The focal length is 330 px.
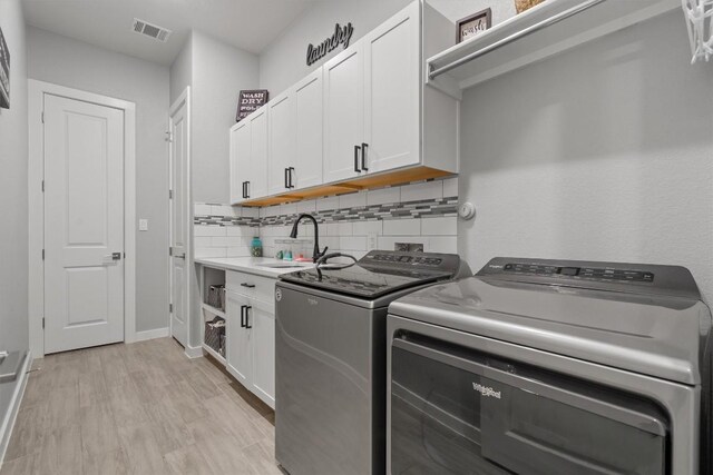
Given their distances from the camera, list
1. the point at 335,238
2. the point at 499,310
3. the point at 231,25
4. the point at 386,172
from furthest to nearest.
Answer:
the point at 231,25 → the point at 335,238 → the point at 386,172 → the point at 499,310

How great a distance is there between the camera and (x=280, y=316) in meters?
1.53

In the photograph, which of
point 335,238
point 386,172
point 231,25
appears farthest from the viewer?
point 231,25

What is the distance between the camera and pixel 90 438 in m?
1.79

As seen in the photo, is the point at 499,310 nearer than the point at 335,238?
Yes

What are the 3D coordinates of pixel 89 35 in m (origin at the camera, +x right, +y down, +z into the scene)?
(-2.42, -1.84, 3.04)

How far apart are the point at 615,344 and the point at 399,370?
55cm

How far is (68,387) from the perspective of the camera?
7.80 ft

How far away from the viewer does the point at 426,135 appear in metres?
1.46

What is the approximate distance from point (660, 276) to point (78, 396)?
3185 millimetres

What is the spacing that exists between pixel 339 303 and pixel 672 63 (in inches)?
51.6

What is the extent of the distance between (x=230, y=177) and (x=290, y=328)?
218 cm

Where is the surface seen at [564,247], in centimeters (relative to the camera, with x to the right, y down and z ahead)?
(79, 4, 127)

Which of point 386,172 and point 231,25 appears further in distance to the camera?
point 231,25

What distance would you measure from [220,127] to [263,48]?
2.95 feet

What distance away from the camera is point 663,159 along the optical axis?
3.47 feet

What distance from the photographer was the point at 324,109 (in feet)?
6.47

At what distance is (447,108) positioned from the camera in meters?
1.56

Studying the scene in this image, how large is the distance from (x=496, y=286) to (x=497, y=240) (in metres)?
0.39

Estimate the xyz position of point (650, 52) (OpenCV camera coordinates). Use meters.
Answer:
(0.95, -0.60, 1.08)

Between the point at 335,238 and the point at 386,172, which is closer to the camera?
the point at 386,172

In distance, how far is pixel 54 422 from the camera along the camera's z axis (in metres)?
1.94

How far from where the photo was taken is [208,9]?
269cm
